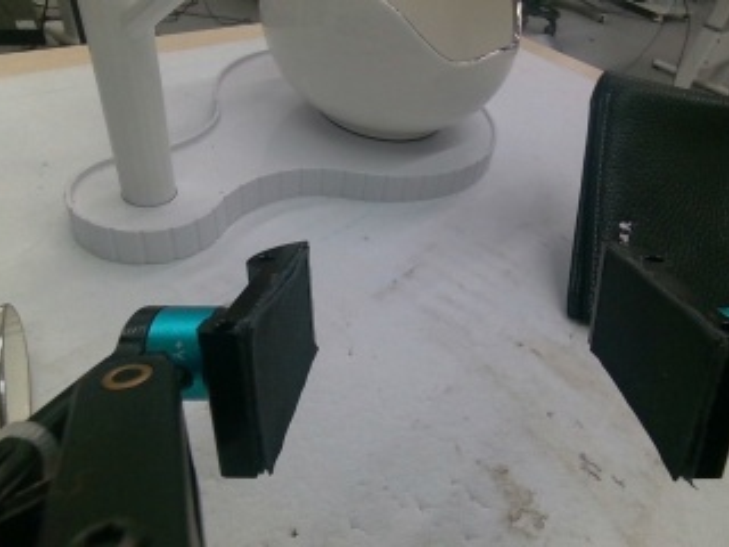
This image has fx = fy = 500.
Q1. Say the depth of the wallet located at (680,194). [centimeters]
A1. 20.4 cm

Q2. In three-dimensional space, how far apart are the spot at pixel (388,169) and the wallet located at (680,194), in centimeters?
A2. 13.4 cm

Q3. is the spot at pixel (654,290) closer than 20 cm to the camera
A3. Yes

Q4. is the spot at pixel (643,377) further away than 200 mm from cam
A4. No

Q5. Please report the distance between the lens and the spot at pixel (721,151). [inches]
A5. 8.1 in

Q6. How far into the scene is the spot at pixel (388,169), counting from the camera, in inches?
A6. 9.7 in

